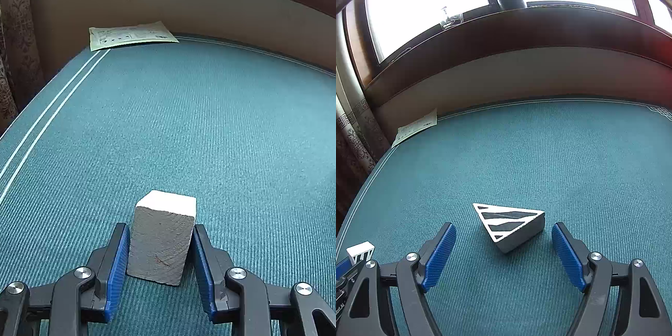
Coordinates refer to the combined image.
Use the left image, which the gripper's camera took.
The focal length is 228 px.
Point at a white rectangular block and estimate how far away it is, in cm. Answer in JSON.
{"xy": [161, 241], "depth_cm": 11.0}
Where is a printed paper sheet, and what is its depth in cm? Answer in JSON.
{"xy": [130, 34], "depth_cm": 34.0}
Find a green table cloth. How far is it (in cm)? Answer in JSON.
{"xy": [214, 126], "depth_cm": 19.8}
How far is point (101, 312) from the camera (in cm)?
6.5
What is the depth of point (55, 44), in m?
0.448
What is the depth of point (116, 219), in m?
0.137
